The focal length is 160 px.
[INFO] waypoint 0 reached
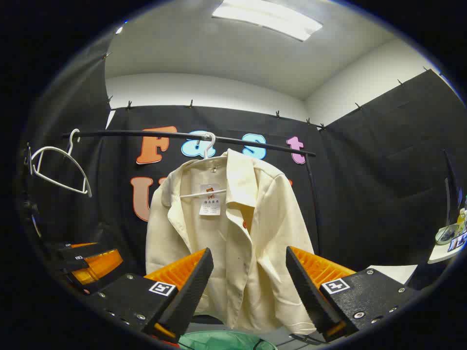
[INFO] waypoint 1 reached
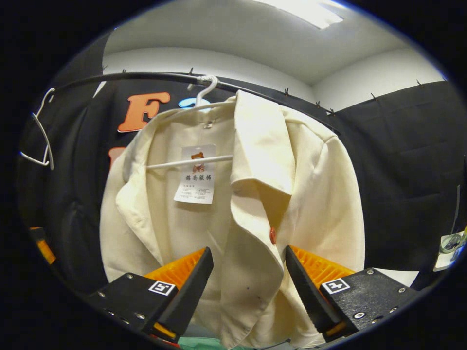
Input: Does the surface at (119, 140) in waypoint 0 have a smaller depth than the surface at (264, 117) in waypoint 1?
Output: No
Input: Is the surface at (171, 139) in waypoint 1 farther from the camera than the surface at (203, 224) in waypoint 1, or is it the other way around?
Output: The surface at (171, 139) in waypoint 1
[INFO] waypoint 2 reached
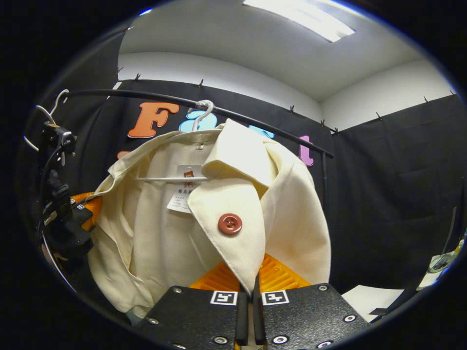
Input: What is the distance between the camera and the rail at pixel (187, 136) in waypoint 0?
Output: Around 42.8cm
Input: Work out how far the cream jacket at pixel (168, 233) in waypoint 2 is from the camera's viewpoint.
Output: Around 24.1cm
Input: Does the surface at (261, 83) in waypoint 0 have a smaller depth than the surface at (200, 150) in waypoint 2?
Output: No
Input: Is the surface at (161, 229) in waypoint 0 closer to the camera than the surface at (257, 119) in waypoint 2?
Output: Yes
